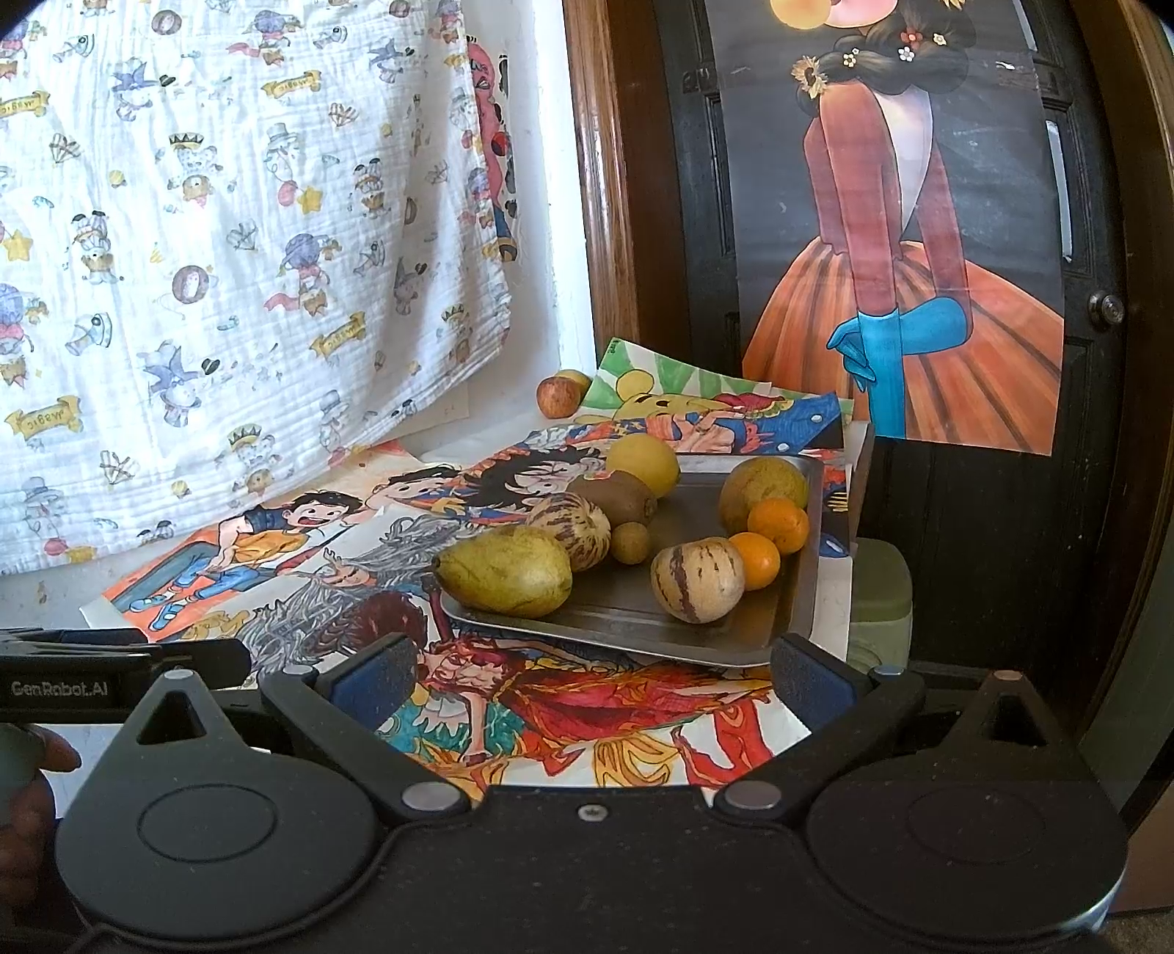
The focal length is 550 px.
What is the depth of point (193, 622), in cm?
29.8
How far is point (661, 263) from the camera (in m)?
0.85
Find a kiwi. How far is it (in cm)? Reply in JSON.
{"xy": [621, 494], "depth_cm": 36.3}
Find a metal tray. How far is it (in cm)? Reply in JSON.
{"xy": [613, 610], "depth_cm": 30.2}
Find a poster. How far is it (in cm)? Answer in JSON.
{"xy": [894, 180], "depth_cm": 68.7}
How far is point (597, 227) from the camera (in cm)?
76.0
